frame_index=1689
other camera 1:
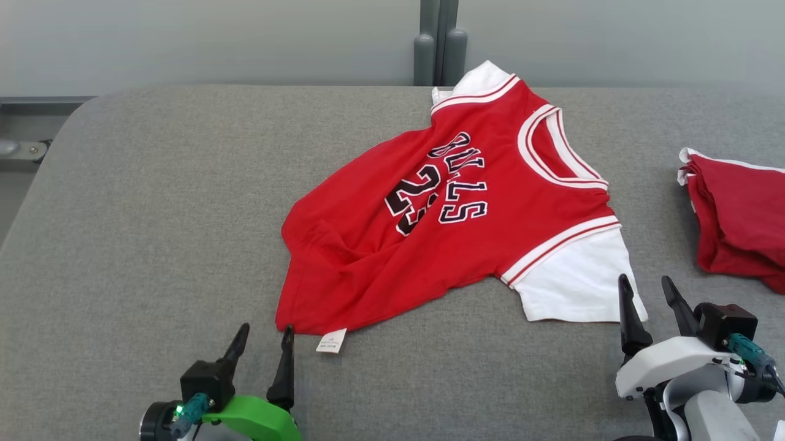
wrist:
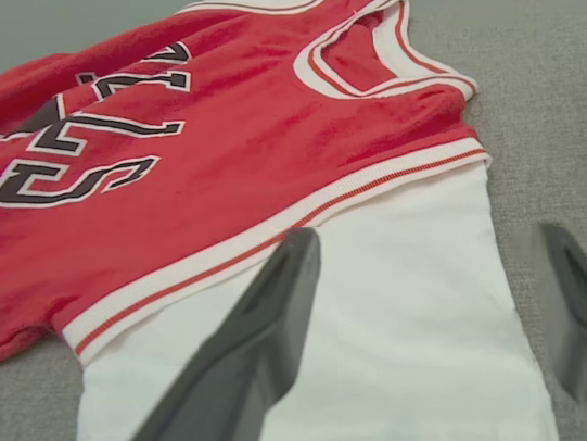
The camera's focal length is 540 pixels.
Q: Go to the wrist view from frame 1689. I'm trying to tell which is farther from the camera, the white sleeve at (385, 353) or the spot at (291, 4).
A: spot at (291, 4)
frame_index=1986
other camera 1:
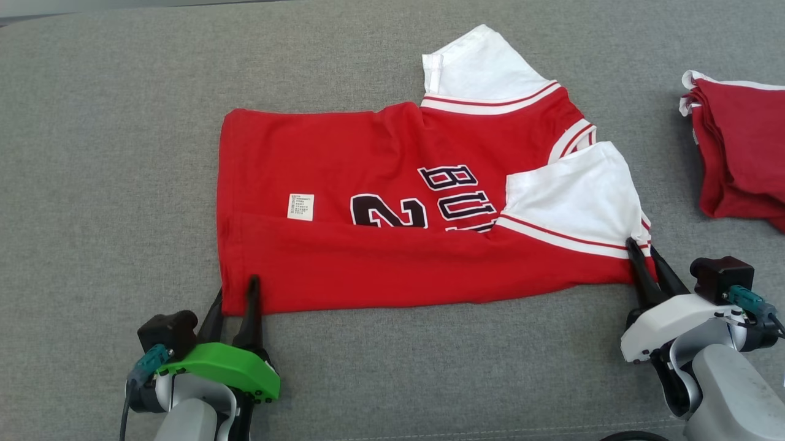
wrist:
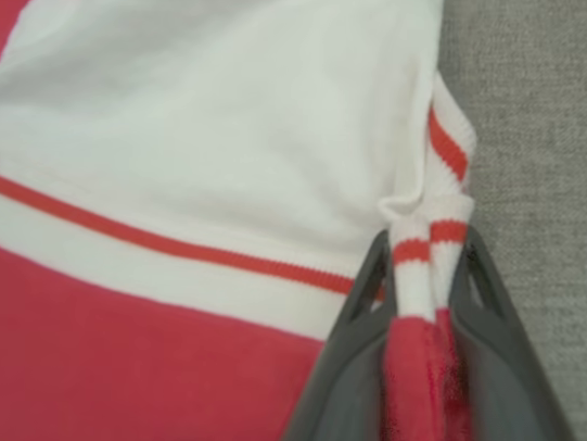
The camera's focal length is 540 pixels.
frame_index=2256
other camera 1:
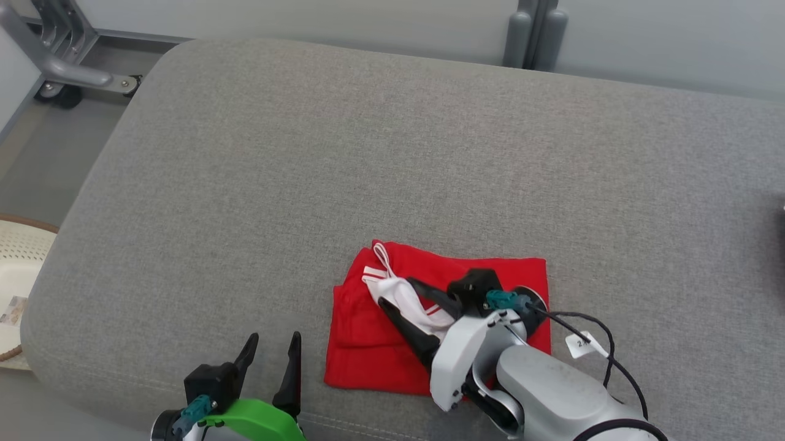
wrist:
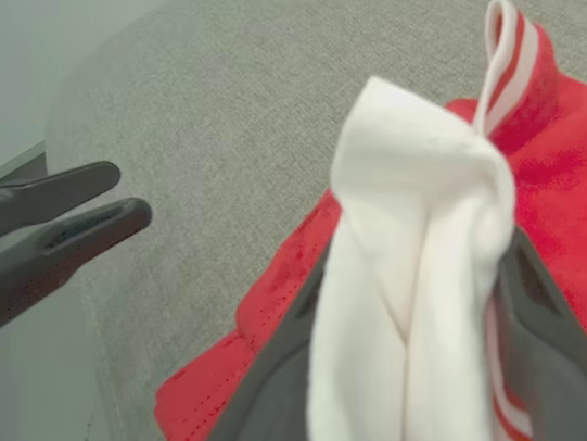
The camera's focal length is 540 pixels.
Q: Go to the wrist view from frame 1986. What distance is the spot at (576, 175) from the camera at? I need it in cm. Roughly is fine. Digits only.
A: 11
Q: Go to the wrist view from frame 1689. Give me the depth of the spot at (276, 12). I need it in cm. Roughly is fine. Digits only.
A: 39
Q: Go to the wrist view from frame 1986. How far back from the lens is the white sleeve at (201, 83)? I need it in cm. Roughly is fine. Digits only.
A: 14
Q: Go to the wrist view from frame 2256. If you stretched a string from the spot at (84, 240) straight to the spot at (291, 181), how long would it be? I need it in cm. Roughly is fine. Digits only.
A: 9
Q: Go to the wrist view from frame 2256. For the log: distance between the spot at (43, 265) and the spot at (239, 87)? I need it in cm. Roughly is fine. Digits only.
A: 16
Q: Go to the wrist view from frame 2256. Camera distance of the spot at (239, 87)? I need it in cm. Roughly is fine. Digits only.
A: 30
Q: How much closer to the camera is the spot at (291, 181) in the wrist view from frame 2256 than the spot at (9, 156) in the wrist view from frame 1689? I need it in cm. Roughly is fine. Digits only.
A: 4
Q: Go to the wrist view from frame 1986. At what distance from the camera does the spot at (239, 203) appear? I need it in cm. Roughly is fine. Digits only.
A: 12
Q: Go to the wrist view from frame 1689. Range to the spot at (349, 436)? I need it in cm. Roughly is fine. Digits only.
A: 15
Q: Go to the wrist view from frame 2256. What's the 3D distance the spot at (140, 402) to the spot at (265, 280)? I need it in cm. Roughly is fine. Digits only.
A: 7
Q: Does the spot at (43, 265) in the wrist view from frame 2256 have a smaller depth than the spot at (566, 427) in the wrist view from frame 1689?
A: no
